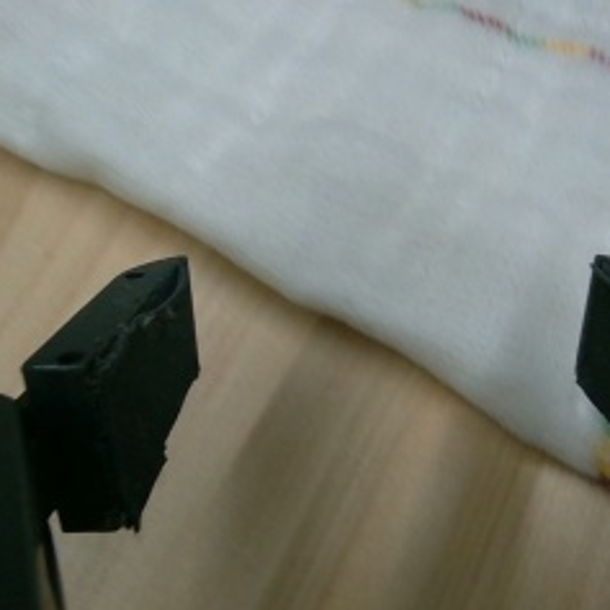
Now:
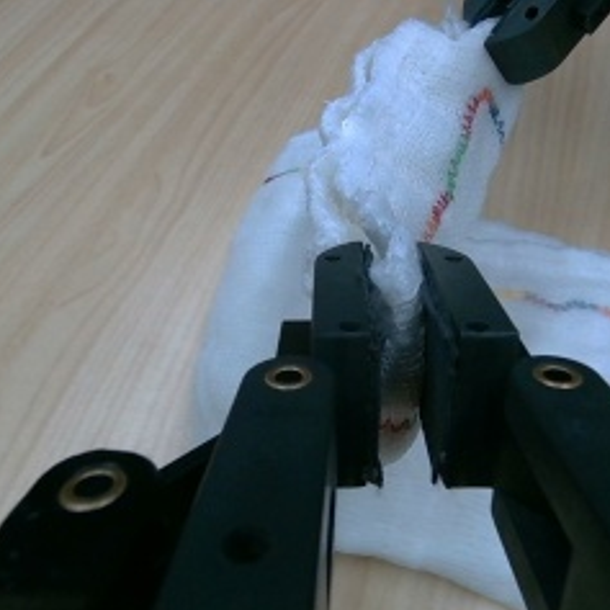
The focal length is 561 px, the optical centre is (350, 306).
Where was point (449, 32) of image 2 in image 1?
moved
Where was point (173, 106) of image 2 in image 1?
out of view
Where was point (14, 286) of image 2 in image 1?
out of view
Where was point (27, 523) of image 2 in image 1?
on the gripper
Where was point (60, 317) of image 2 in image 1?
out of view
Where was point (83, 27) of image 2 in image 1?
out of view
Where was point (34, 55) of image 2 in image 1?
out of view
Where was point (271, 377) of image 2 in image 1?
on the gripper
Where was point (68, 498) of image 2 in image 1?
on the gripper
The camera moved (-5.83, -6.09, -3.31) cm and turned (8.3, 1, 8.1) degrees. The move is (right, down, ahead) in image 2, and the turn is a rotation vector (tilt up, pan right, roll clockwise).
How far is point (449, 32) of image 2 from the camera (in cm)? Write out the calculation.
In image 1: it moved, so can't triangulate
Depth by eye ≈ 13.4 cm
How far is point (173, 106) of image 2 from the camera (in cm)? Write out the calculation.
In image 1: out of view, so can't triangulate
Depth by eye ≈ 28.8 cm
